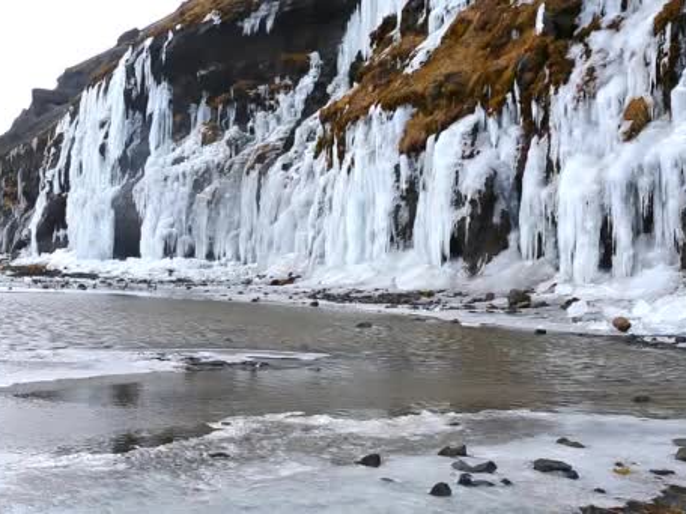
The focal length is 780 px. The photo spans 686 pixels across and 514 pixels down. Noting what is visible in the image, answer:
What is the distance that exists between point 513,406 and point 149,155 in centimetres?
6496

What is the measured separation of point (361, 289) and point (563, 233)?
38.4 ft

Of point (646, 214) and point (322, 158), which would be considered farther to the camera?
point (322, 158)

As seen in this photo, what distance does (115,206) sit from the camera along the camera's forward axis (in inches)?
2741

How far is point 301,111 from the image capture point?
208 feet

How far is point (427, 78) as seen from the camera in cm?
3925

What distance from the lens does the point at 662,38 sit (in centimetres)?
2489

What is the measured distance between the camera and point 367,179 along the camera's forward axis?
40.3 metres

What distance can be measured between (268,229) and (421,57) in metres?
16.0

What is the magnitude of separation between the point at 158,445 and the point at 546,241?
2217 cm

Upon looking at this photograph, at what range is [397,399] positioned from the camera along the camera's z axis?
11.4 meters

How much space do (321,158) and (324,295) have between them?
50.7 feet

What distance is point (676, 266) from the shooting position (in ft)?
72.7

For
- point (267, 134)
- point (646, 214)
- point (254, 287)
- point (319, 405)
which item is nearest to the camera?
point (319, 405)

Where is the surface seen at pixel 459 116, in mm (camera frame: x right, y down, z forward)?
(5130, -6198, 34749)

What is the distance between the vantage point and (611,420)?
963 cm

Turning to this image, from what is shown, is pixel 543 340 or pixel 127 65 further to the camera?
pixel 127 65

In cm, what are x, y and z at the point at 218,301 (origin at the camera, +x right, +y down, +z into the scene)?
(-540, 193, 3394)

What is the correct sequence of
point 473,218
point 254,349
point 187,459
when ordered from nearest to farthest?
point 187,459, point 254,349, point 473,218

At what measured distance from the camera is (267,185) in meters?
54.5

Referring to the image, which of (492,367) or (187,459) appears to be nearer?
(187,459)

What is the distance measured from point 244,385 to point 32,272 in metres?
61.6

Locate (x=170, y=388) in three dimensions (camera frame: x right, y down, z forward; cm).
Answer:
(-264, 202, 1194)
